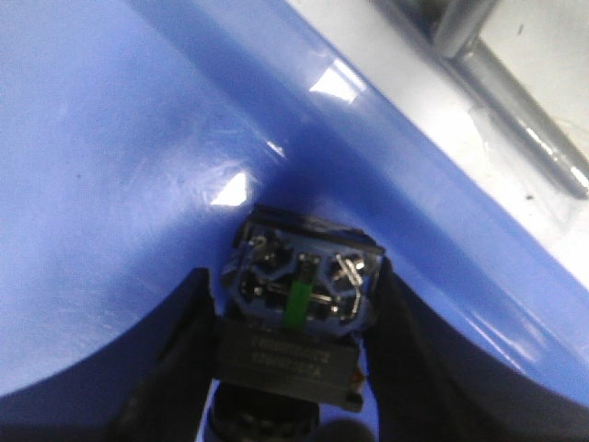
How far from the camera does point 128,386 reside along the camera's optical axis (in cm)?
6.7

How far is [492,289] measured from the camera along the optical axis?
0.350ft

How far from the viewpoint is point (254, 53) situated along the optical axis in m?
0.10

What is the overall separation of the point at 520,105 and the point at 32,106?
0.423 feet

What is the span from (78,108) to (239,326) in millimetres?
74

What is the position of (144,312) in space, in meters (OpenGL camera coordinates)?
(-0.044, -0.033, -0.132)

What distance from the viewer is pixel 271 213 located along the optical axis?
11.6cm

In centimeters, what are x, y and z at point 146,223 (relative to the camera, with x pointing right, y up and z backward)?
(-4.2, -0.6, -12.9)

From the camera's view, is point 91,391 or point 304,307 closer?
point 91,391

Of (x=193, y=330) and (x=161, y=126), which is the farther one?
(x=161, y=126)

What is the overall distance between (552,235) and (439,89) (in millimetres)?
54

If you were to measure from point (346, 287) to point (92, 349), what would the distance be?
8.0 centimetres

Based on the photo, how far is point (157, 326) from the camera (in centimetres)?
8.8

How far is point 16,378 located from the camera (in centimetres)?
13.5

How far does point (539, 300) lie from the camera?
0.10 meters

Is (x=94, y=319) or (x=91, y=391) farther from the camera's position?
(x=94, y=319)

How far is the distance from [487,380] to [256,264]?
54 mm

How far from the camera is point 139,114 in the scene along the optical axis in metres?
0.12

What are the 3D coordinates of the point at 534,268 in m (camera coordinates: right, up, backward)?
(0.054, -0.015, -0.103)

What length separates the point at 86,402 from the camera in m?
0.06

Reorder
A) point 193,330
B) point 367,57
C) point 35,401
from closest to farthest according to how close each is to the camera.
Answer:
point 35,401 < point 193,330 < point 367,57

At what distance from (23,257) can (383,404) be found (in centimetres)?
10.5

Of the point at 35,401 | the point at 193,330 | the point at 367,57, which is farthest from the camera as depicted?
the point at 367,57
